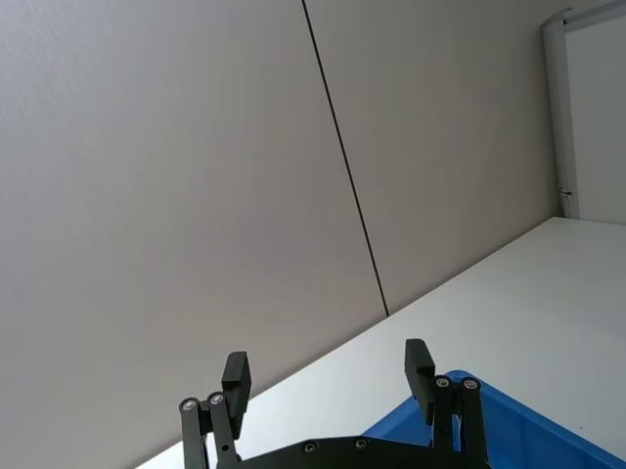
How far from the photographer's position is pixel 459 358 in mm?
471

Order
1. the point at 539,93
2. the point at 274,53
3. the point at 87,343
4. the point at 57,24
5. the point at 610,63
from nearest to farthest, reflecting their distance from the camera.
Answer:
the point at 57,24
the point at 87,343
the point at 274,53
the point at 610,63
the point at 539,93

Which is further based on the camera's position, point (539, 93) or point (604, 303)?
point (539, 93)

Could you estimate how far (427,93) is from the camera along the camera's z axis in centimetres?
58.5

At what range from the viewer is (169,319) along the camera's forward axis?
1.515ft

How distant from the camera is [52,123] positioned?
380 mm

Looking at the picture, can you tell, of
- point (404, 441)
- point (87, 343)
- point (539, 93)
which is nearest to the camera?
point (404, 441)

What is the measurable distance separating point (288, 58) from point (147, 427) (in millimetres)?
488

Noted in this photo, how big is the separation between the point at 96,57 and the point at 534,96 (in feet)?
2.275

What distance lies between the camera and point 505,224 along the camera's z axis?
0.710m

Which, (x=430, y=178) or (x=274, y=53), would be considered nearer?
(x=274, y=53)

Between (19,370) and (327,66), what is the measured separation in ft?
1.633

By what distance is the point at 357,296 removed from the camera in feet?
1.917

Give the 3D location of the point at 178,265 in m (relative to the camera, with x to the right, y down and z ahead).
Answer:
(-0.162, 0.043, 0.457)

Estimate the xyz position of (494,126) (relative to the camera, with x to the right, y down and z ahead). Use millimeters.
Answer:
(309, -177, 659)

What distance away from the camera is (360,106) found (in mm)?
537

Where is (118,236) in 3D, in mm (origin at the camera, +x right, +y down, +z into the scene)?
(-216, 9, 423)

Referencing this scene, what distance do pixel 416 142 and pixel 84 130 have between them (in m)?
0.440

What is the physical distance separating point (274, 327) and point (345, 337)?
12.1 centimetres

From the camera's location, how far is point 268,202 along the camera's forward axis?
49.7cm

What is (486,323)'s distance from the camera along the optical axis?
0.517 meters

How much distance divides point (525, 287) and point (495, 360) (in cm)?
16.8
